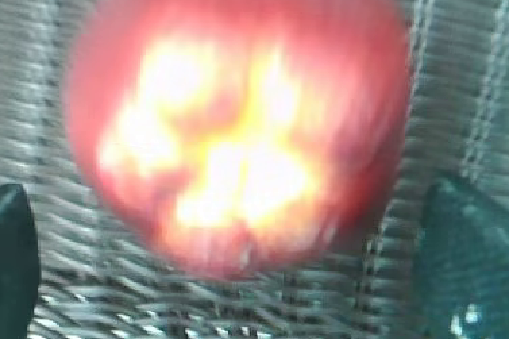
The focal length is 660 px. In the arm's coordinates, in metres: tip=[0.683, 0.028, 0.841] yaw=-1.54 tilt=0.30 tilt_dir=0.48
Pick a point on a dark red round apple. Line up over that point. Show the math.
Dark red round apple: pixel (236, 87)
Going straight down, the gripper lands at: (252, 160)
Error right in the picture ≈ 0.002 m
Error up in the picture ≈ 0.028 m
Picture right, in the arm's axes = (cos(yaw), sin(yaw)) = (cos(-1.54), sin(-1.54)) = (0.031, -1.000)
Picture up, in the arm's axes = (-sin(yaw), cos(yaw)) = (1.000, 0.031)
Move = error right × picture right + error up × picture up = 0.002 × (0.031, -1.000) + 0.028 × (1.000, 0.031) = (0.028, -0.001) m
New position = tip + move = (0.683, 0.028) + (0.028, -0.001) = (0.711, 0.027) m
Length of the move = √(0.028² + (-0.001)²) = 0.028 m
Lined up already (within 0.02 m)? 0.028 ≥ 0.02, so no
